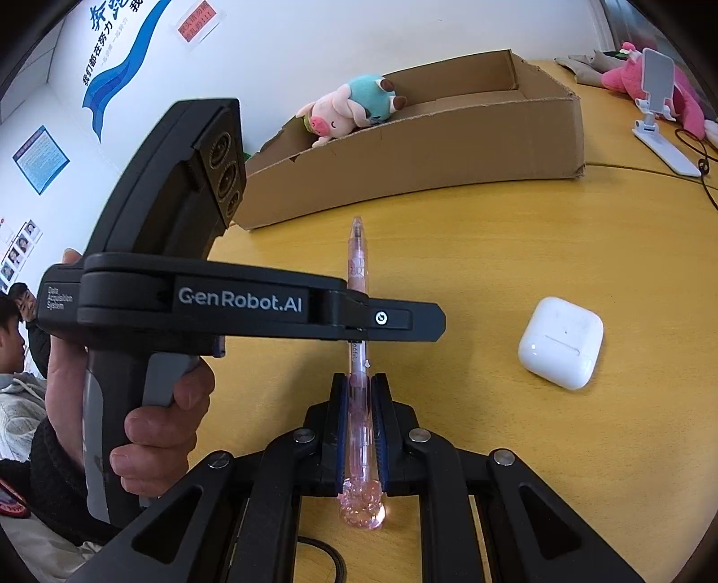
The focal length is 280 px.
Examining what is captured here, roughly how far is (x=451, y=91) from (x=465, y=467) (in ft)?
1.85

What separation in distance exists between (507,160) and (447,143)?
0.05 metres

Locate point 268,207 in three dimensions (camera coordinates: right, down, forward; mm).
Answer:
(-108, -127, 317)

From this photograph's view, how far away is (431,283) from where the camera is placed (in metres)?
0.18

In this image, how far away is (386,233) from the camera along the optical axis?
0.23m

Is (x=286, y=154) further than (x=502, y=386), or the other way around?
(x=286, y=154)

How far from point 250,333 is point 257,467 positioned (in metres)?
0.04

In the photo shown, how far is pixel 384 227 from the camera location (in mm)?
238

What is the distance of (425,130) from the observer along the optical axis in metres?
0.18

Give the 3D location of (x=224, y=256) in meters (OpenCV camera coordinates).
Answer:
(-0.201, -0.081, 0.386)

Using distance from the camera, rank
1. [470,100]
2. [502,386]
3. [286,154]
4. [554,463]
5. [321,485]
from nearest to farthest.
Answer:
[321,485] < [554,463] < [502,386] < [470,100] < [286,154]

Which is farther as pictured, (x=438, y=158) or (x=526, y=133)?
(x=438, y=158)

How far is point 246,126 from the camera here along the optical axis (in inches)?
40.85

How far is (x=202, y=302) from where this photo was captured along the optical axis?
0.221 feet

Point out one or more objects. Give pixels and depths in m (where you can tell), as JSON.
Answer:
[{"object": "white phone stand", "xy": [658, 77]}, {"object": "cardboard box", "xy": [448, 153], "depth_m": 0.195}, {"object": "plush pig", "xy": [349, 112], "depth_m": 0.382}, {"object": "pink transparent pen", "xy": [357, 269]}, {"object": "white earbud case", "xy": [560, 343], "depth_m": 0.105}]

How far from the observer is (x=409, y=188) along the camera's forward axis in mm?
245

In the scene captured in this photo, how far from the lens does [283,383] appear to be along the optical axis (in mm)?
193

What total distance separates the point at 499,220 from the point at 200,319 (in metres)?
0.21
